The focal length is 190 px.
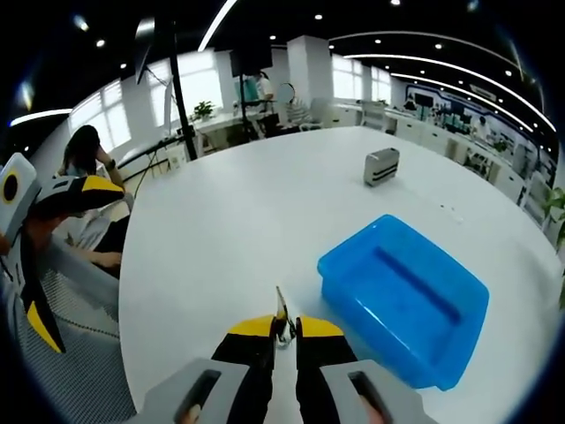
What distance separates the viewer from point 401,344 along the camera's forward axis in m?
0.093

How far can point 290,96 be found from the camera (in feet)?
5.802

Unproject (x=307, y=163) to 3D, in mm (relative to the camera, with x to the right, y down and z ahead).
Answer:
(59, -159, 465)

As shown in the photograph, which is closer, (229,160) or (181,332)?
(181,332)

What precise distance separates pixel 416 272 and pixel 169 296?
304 millimetres

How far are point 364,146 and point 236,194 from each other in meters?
0.503

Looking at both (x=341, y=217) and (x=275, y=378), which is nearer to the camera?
(x=275, y=378)

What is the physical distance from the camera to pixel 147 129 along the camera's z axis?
2649 mm

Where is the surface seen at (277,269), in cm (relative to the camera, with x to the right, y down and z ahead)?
(-0.9, 5.3, 21.7)

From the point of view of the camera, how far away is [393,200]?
0.314 metres

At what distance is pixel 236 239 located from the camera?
26.2cm

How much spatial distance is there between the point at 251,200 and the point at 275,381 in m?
0.290

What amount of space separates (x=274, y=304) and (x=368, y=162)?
313mm

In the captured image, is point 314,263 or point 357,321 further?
point 314,263

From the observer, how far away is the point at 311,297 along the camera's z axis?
0.609 ft

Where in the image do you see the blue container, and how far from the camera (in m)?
(416, 291), 0.167 m

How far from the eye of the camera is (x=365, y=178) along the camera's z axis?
358 mm

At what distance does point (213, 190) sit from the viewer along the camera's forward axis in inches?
15.30
